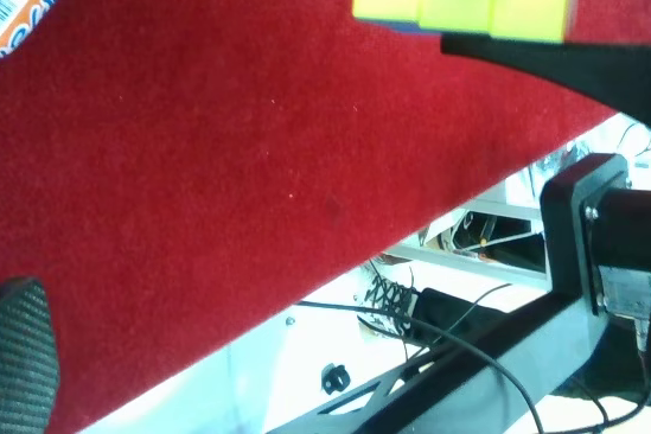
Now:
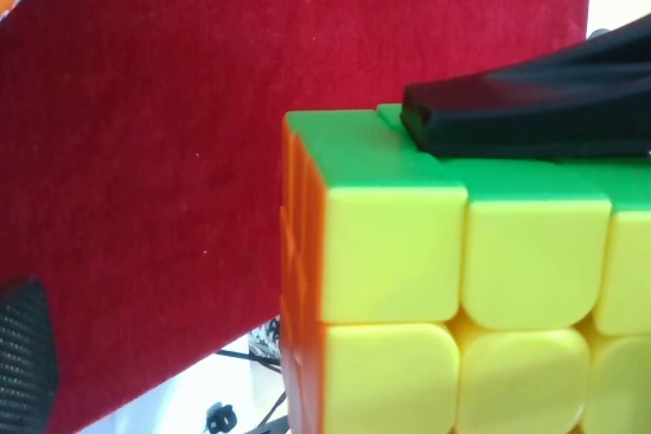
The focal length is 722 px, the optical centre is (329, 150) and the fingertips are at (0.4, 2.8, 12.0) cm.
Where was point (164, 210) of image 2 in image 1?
[247, 154]
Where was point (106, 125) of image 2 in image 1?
[183, 74]
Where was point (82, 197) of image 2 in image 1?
[169, 142]
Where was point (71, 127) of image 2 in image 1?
[151, 77]
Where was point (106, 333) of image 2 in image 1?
[205, 272]
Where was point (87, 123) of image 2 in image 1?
[165, 73]
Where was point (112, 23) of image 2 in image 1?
out of view
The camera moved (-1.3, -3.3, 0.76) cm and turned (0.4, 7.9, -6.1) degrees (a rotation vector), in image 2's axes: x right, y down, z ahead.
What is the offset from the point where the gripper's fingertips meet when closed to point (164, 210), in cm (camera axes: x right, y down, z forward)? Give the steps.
Match in image 1: (247, 154)
Lens distortion: small
With the camera's turn undone = (247, 154) rotated by (-0.4, -7.9, 6.1) degrees = (144, 145)
Disparity in y = 145 − 210 = -65 px
Pixels from centre = 145 − 150 = -5 px
Depth = (focal length × move down − pixels from centre × move ahead) ÷ disparity = (722 × (-3.3) − (-5) × 0.76) ÷ (-65) = (-2382.6 − (-3.8)) ÷ (-65) = -2378.8 ÷ (-65) = 36.6 cm
Right of the camera = (x − centre x) × depth ÷ focal length = (164 − 329) × 36.6 ÷ 722 = -8.4 cm
Down from the camera = (y − centre y) × depth ÷ focal length = (210 − 150) × 36.6 ÷ 722 = 3.0 cm
From the fingertips = (right, down, depth) − fingertips = (-8.4, 3.0, 36.6) − (0.4, 2.8, 12.0) = (-8.8, 0.2, 24.6) cm
Between the fingers? no
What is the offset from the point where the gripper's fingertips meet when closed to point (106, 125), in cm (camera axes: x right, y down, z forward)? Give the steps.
Match in image 1: (183, 74)
Lens distortion: small
With the camera's turn undone = (183, 74) rotated by (-0.4, -7.9, 6.1) degrees = (85, 55)
Disparity in y = 55 − 125 = -70 px
Pixels from centre = 55 − 150 = -95 px
Depth = (focal length × move down − pixels from centre × move ahead) ÷ disparity = (722 × (-3.3) − (-95) × 0.76) ÷ (-70) = (-2382.6 − (-72.2)) ÷ (-70) = -2310.4 ÷ (-70) = 33.0 cm
Right of the camera = (x − centre x) × depth ÷ focal length = (106 − 329) × 33.0 ÷ 722 = -10.2 cm
Down from the camera = (y − centre y) × depth ÷ focal length = (125 − 150) × 33.0 ÷ 722 = -1.1 cm
From the fingertips = (right, down, depth) − fingertips = (-10.2, -1.1, 33.0) − (0.4, 2.8, 12.0) = (-10.6, -3.9, 21.0) cm
Between the fingers? no
